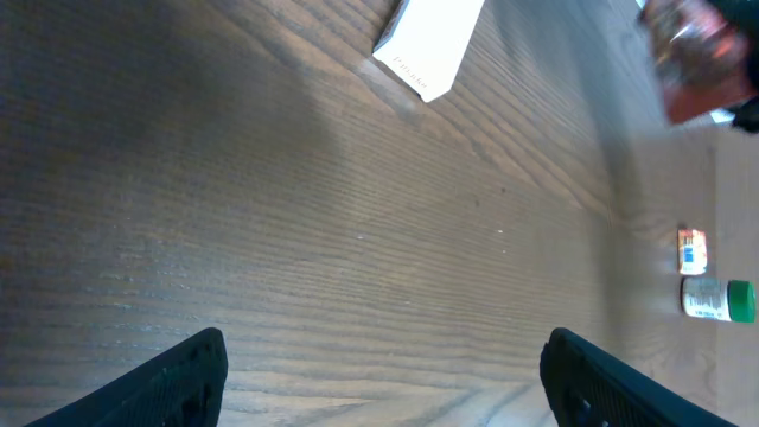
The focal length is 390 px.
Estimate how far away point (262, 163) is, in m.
0.20
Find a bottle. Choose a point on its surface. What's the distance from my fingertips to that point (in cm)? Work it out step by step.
Where the fingertips would meet: pixel (378, 350), depth ≈ 9.5 cm
Bottle: pixel (720, 300), depth ≈ 60.6 cm
Forward = object depth - fingertip depth = 60.6 - 9.5 = 51.1 cm
Right of the fingertips ≈ 53.8 cm
Down from the fingertips ≈ 10.5 cm
Straight-line distance = sqrt(forward^2 + right^2 + down^2) = sqrt(51.1^2 + 53.8^2 + 10.5^2) = 74.9 cm
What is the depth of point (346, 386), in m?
0.23
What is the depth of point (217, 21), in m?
0.19
